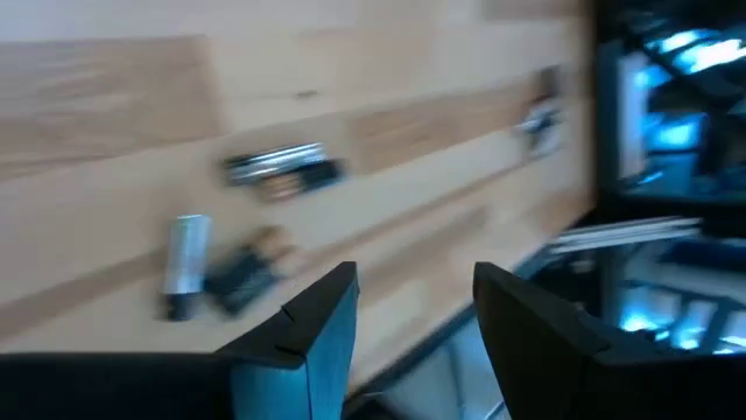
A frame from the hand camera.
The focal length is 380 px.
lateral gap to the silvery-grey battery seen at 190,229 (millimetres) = 101 to the left
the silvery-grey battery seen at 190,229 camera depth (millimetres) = 182
